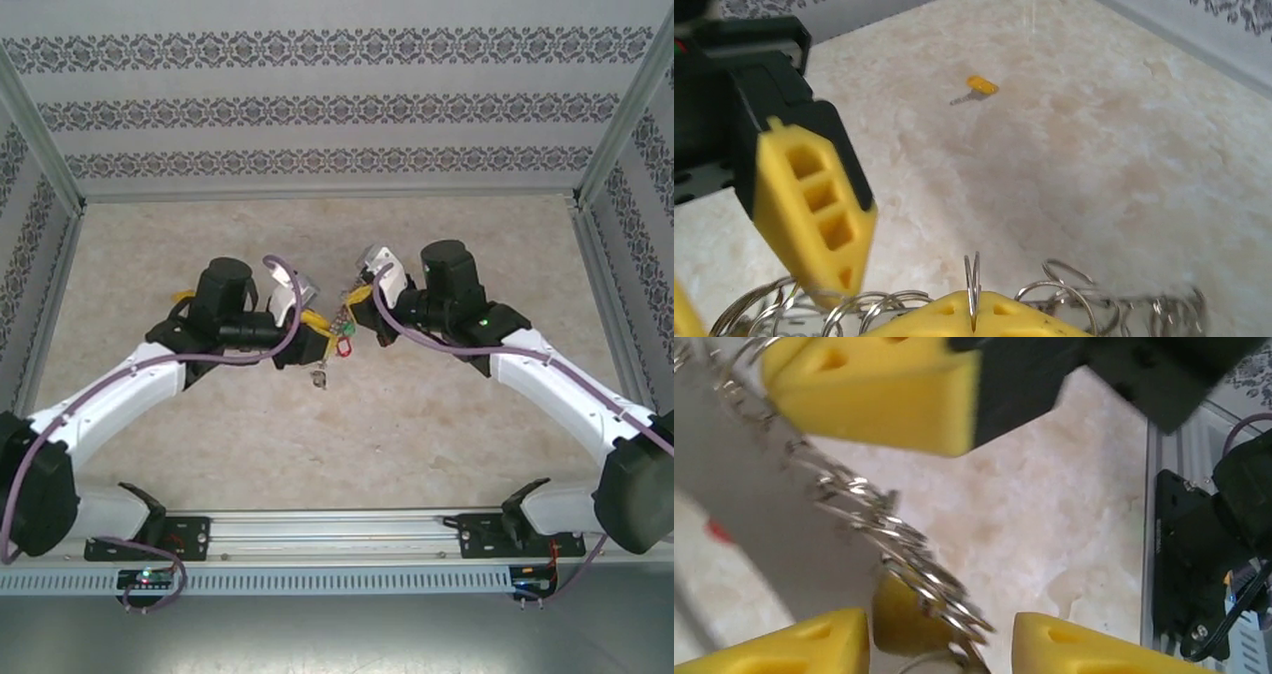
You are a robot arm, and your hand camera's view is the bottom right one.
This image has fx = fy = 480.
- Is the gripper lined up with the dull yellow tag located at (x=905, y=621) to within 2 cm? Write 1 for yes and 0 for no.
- 1
